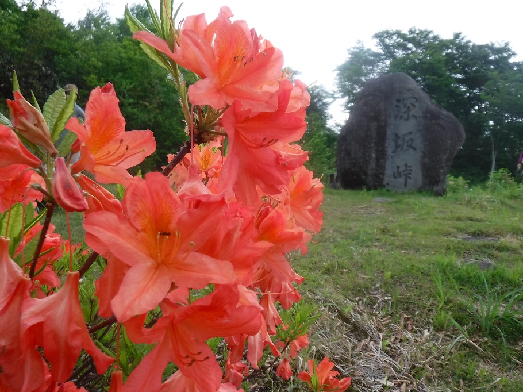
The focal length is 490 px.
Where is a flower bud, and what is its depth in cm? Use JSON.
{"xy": [30, 123], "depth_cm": 18.7}
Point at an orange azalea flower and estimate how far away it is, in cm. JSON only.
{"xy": [156, 245], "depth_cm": 19.2}
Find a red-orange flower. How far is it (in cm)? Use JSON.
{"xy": [225, 62], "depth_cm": 21.7}
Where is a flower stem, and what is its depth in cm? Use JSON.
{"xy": [42, 237], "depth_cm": 19.7}
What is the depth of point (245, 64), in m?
0.217
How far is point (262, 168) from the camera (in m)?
0.229
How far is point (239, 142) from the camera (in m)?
0.223
